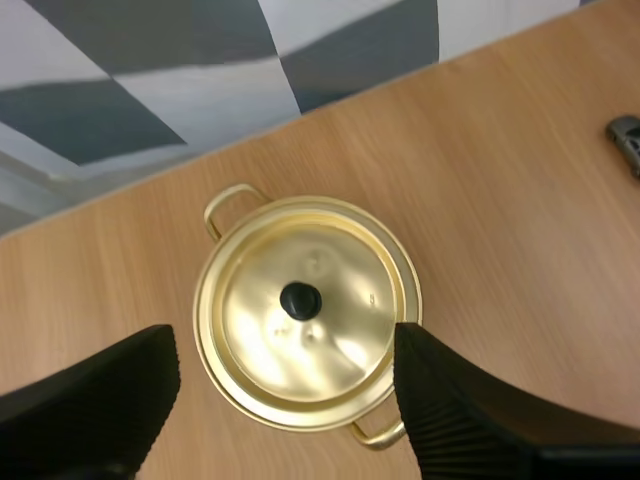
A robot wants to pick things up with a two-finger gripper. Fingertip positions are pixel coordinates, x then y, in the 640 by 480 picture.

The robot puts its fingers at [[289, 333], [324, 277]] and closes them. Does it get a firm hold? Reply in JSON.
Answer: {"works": true}

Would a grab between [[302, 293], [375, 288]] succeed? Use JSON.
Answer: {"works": false, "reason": "finger_hits_object"}

